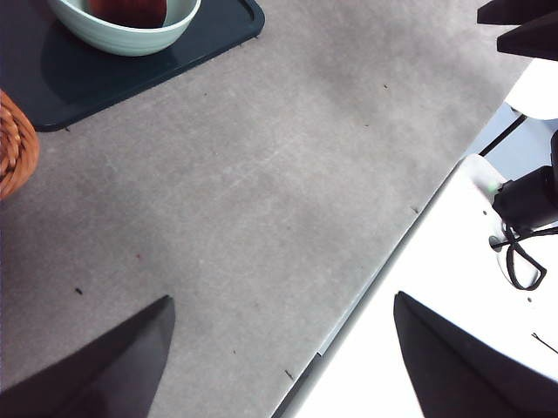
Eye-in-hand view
In the pointing direction, the distance still to close between the jaws and the apple is 0.240 meters.
Relative to the jaws, the side-to-side position of the apple is 0.120 meters to the left.
The left/right gap between the gripper fingers and the wicker basket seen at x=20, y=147 measures 0.147 meters to the left.
To center on the bowl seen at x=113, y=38, the arm must translate left.
Looking down the gripper's axis, the fingertips are behind the wicker basket by 0.112 meters.
To be level with the bowl, the gripper must still advance 0.210 meters.
